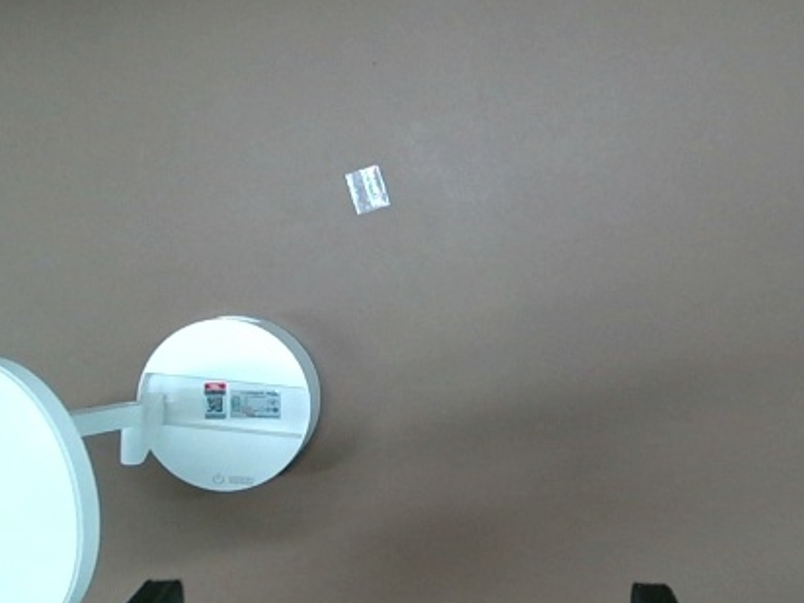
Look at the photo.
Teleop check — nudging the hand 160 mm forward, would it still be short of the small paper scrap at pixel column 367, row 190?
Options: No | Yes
Yes
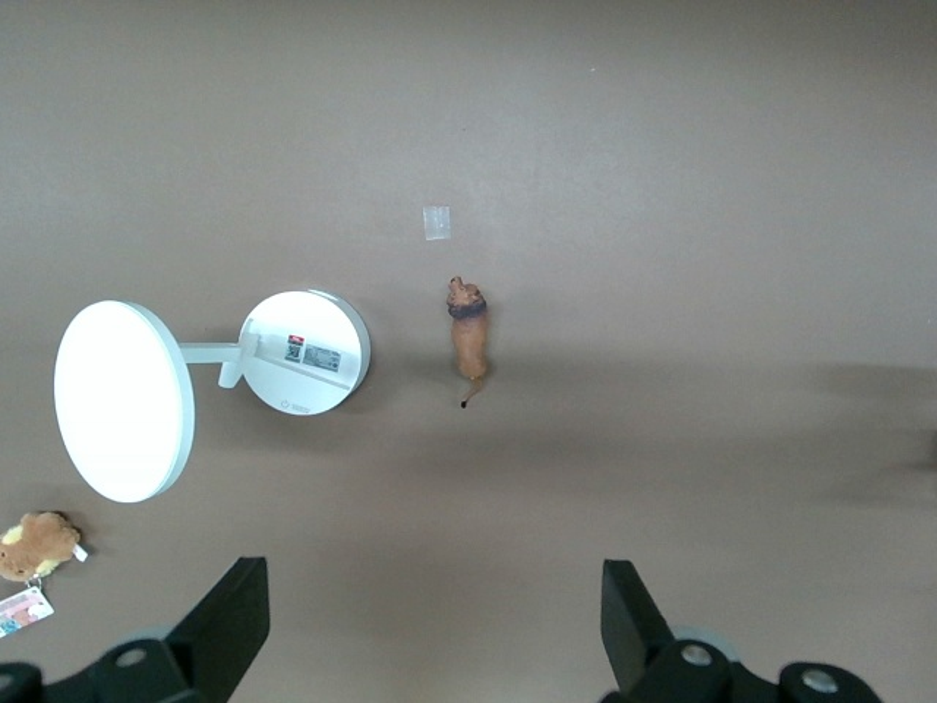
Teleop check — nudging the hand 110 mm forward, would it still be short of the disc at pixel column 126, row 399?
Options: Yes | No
Yes
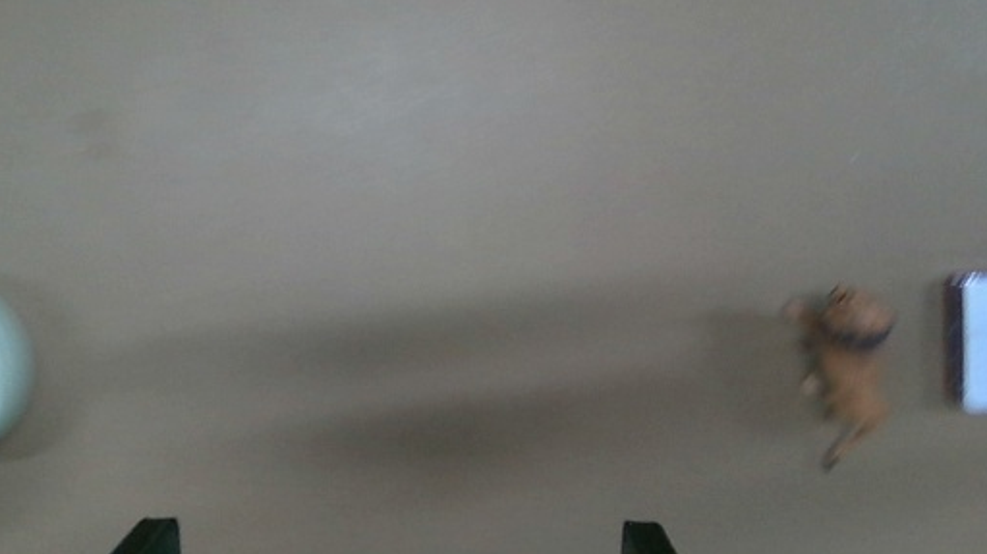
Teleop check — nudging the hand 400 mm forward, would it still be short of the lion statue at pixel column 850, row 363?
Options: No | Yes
No
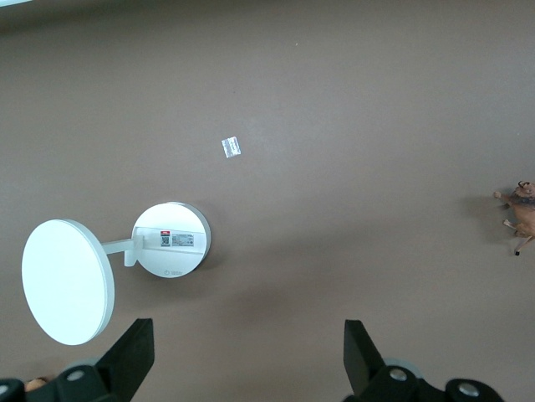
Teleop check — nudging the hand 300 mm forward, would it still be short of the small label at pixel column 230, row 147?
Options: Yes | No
Yes
